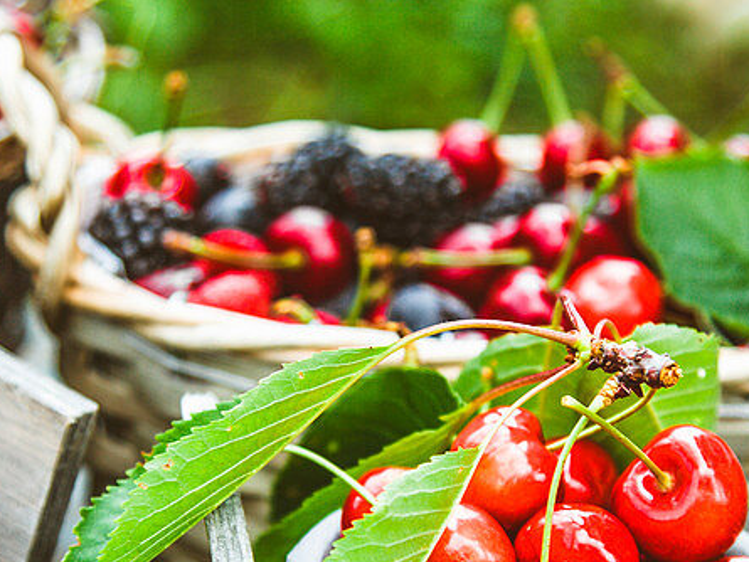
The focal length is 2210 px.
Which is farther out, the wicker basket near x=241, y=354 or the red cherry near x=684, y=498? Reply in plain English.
The wicker basket.

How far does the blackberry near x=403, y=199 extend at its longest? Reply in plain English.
About 0.033 m.

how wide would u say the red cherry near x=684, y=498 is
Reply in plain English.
Roughly 0.023 m.

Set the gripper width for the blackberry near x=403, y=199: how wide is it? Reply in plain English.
0.023 m, roughly.

